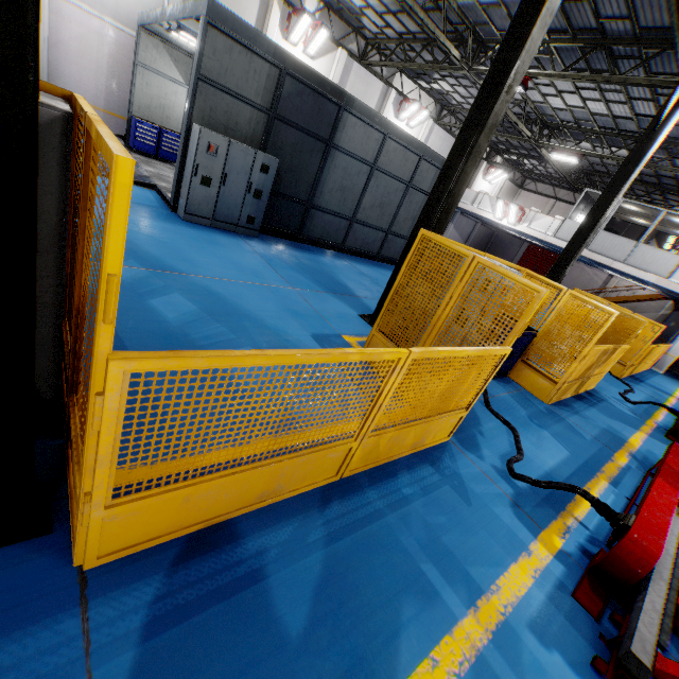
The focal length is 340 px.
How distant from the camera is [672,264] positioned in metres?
17.2

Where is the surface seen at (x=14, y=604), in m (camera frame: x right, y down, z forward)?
(-1.66, 1.36, 1.74)

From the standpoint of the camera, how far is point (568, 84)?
560 inches

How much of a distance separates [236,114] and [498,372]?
890cm

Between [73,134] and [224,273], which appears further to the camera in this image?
[224,273]

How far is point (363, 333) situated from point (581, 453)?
4336 millimetres

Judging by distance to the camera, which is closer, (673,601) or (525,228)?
(673,601)

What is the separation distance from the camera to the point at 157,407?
3178mm

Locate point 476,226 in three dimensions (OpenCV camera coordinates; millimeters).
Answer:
(13405, -11024, 33125)

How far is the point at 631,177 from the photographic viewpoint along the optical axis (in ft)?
33.5

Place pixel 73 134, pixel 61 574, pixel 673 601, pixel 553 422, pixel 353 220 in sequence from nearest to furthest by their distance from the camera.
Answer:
pixel 61 574
pixel 73 134
pixel 673 601
pixel 553 422
pixel 353 220

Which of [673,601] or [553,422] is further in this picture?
[553,422]

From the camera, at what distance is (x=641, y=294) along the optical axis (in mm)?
27234

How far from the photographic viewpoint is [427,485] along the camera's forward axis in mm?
3676

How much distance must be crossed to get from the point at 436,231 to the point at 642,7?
31.3 ft

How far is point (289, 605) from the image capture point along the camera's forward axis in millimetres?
2203

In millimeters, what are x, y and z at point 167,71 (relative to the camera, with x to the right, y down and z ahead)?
(-6669, -10363, 13133)

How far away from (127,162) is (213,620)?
239 cm

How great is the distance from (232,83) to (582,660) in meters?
11.2

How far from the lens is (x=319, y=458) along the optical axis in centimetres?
287

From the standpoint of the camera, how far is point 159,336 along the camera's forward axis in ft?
13.5

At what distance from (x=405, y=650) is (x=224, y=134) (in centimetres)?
1031

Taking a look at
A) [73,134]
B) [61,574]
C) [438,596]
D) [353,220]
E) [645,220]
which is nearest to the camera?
[61,574]
